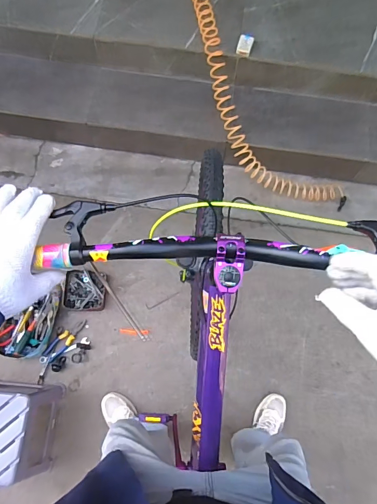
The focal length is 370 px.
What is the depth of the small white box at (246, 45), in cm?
150.0
